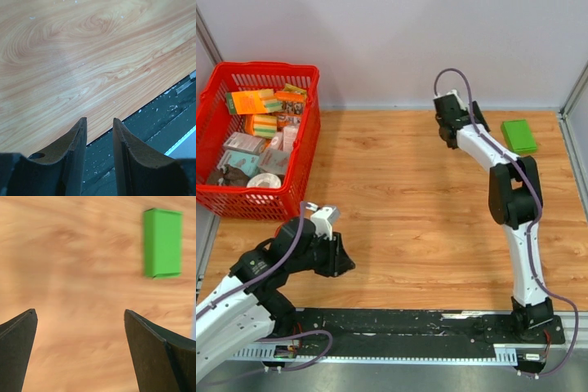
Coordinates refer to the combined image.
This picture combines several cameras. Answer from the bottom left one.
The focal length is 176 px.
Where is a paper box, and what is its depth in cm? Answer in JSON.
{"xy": [162, 243], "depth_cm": 34.3}
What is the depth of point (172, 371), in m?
0.071
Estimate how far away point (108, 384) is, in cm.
33.9
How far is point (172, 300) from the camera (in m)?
0.414
